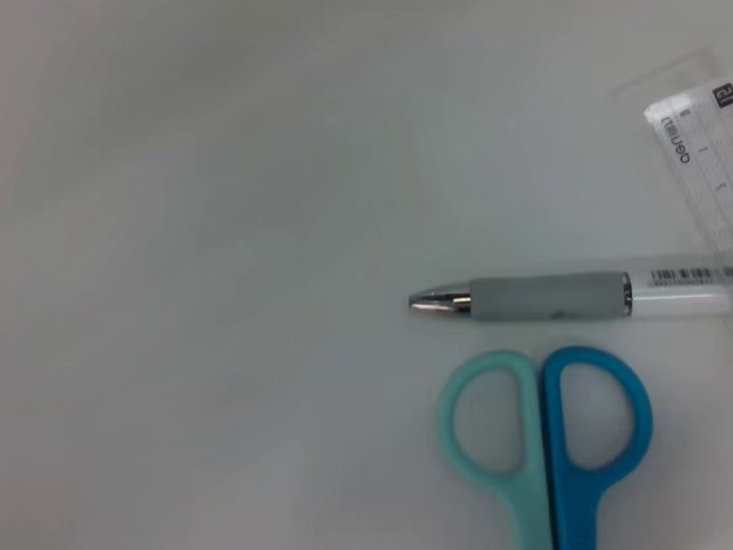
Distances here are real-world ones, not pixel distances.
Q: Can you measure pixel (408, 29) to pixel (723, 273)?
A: They're about 108 millimeters apart.
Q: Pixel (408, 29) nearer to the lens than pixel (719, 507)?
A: No.
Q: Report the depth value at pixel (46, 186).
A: The camera is 231 millimeters from pixel (46, 186).
